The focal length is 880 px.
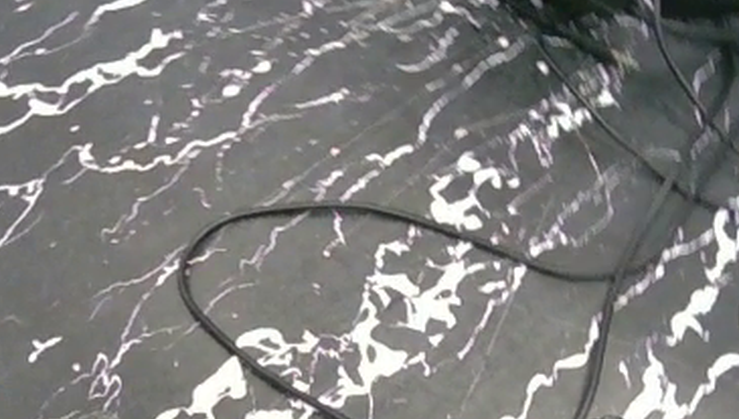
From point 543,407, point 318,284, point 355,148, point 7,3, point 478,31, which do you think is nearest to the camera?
point 543,407

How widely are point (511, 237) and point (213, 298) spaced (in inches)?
5.52

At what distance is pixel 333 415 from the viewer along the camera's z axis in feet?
1.18

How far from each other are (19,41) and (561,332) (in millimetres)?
335

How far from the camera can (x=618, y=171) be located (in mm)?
428

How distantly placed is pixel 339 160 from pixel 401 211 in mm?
45

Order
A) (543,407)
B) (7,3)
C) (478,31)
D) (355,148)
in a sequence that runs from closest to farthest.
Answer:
(543,407)
(355,148)
(478,31)
(7,3)

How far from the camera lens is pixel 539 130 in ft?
1.46

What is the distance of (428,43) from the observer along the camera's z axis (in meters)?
0.48

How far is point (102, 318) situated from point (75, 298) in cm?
1.7

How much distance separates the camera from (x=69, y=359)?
38.8 centimetres

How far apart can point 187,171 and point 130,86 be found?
6.7cm

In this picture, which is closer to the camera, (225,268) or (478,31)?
(225,268)

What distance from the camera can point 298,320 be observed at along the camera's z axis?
15.44 inches

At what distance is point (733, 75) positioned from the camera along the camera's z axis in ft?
1.48

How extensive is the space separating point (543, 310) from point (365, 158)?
0.12 metres

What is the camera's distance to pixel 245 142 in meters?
0.45

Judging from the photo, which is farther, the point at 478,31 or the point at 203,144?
the point at 478,31

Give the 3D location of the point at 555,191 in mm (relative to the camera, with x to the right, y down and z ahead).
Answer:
(90, -8, 424)

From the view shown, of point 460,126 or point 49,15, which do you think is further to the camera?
point 49,15

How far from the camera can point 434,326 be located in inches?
15.21

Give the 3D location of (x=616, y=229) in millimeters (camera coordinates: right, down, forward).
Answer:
(116, 10, 409)

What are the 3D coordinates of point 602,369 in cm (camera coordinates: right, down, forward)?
(10.0, 6.9, 36.9)
